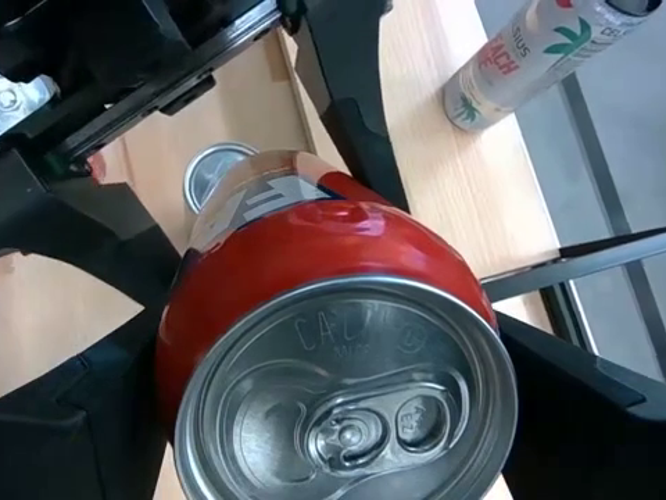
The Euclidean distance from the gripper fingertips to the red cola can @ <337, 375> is 4 cm.
